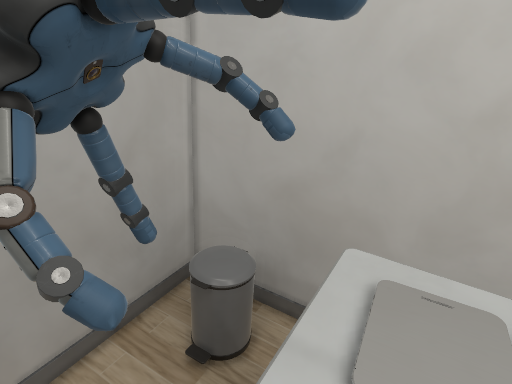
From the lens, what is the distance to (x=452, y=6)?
86.1cm

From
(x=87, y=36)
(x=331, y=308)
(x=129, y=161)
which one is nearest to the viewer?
(x=87, y=36)

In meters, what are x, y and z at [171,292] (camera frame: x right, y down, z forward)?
(-0.411, 0.489, 1.581)

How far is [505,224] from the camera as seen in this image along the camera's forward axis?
0.952 m

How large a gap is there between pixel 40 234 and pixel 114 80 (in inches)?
5.21

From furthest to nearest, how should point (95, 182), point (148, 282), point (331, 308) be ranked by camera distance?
point (148, 282) → point (95, 182) → point (331, 308)

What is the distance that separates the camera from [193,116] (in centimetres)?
142.8

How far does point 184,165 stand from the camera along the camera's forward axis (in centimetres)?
147.1

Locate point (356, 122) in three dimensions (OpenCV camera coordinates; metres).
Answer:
(0.334, -0.231, 1.080)

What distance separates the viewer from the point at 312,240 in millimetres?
1310

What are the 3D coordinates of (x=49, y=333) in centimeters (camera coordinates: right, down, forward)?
(-69.3, 47.5, 109.1)

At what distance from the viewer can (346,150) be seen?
1126mm

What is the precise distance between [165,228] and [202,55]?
129.0 cm

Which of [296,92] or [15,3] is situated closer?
[15,3]

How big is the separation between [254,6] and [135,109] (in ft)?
3.791

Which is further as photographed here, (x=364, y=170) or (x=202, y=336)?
(x=202, y=336)

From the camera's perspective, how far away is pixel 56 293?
151mm

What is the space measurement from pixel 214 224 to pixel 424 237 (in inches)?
35.55

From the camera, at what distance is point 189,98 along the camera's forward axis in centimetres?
139.3

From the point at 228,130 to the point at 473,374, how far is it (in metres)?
1.148

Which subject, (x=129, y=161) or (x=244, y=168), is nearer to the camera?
(x=129, y=161)

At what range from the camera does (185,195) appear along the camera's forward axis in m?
1.530

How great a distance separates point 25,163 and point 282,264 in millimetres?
1326
